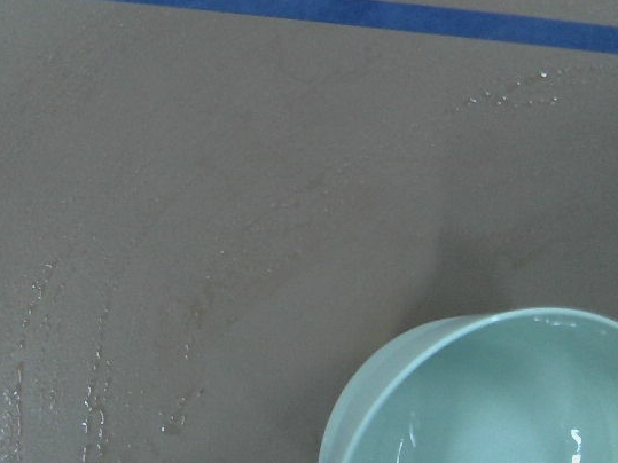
what's the real distance the bowl near (494, 417) to the spot at pixel (425, 324)
A rough figure will do.
4 centimeters.
What is the distance between the camera and the bowl near (494, 417)? A rough figure will do.
20 centimeters.
depth of the spot at pixel (425, 324)
A rough figure will do.
20 centimeters.
At what distance from the camera does the spot at pixel (103, 315) appear? A rough figure will do.
20 centimeters.
